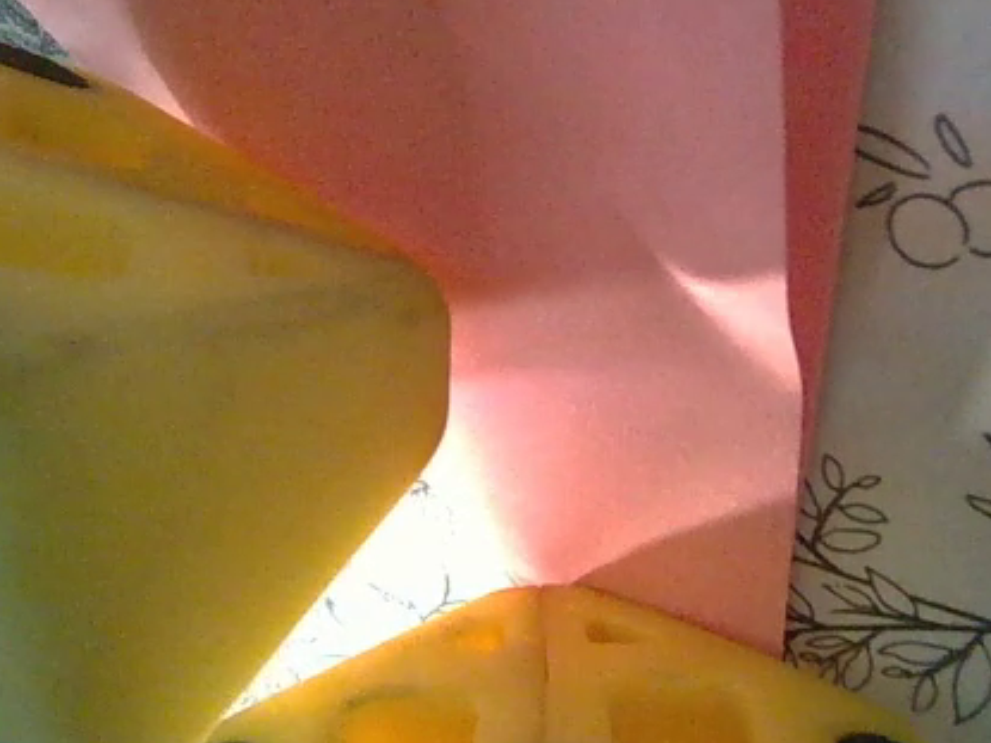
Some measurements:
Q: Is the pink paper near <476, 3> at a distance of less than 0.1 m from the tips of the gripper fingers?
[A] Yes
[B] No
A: [A]
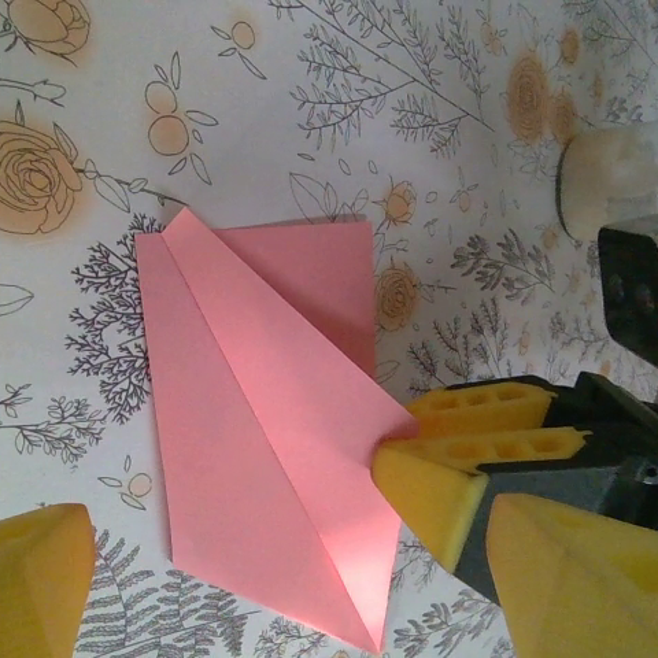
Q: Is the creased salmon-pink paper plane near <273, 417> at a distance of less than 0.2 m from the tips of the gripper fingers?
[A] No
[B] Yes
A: [B]
